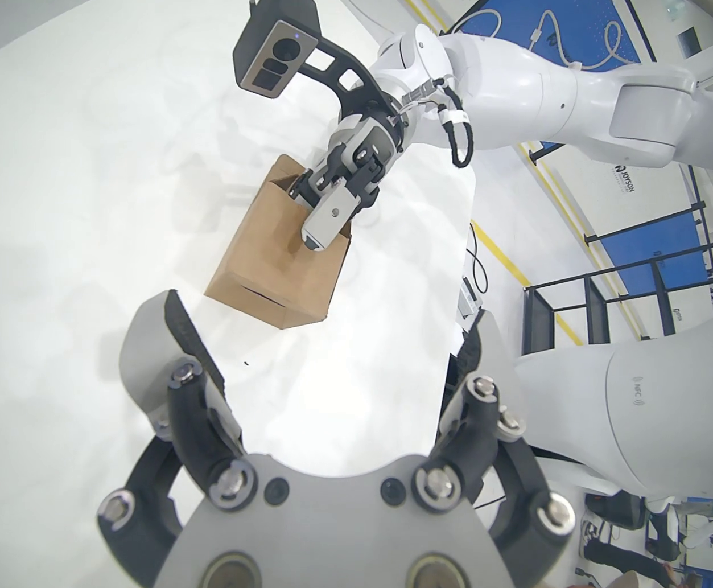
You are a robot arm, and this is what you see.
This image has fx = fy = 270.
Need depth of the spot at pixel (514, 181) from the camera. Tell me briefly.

2471 mm or so.

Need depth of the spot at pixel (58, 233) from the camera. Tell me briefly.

172 mm or so.

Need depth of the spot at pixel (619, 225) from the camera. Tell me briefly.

3143 mm or so.

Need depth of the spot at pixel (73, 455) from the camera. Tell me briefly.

149 mm or so.

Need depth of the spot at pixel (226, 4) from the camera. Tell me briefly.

308 mm or so.

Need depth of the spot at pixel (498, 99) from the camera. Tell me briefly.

269 mm or so.

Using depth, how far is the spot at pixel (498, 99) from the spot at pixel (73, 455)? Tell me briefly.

About 456 mm, straight-line.

